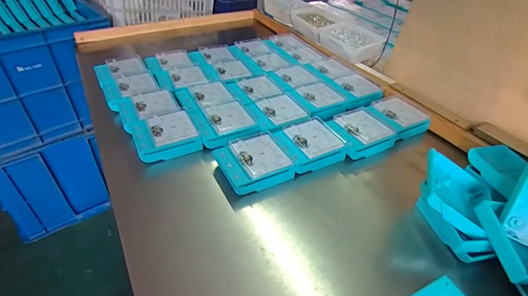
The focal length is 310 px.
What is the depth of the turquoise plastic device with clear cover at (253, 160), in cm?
54.6
